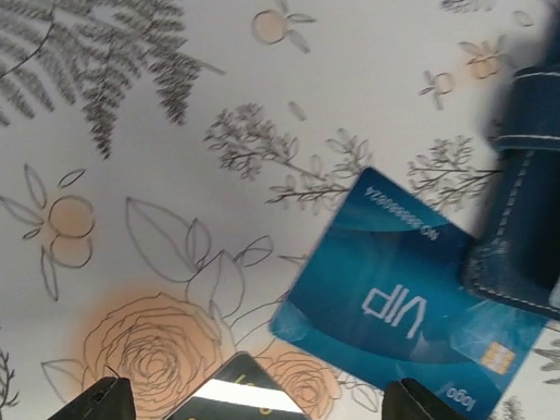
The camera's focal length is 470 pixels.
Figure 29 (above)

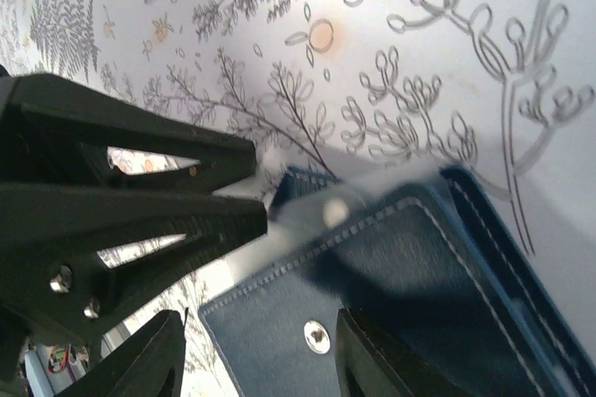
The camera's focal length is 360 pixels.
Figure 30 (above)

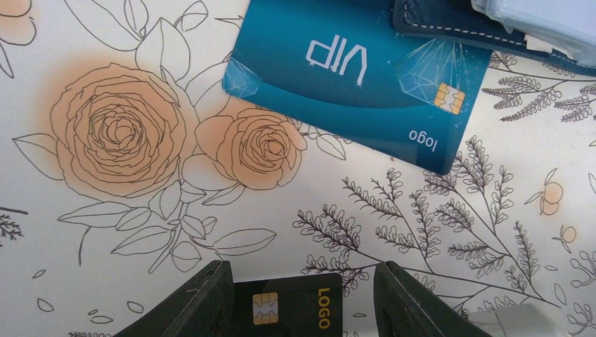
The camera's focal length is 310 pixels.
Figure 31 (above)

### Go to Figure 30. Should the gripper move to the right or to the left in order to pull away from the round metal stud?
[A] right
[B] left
[B] left

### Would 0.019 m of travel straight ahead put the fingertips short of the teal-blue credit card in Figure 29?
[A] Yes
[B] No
[A] Yes

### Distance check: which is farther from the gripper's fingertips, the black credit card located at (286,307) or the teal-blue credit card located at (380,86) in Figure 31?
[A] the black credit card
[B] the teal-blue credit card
[B] the teal-blue credit card

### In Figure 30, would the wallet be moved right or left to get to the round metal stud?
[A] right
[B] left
[B] left

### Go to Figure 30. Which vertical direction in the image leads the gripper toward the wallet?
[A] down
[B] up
[B] up

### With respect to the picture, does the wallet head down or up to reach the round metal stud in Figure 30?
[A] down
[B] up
[A] down

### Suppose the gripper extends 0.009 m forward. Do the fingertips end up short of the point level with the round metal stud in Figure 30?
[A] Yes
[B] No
[A] Yes

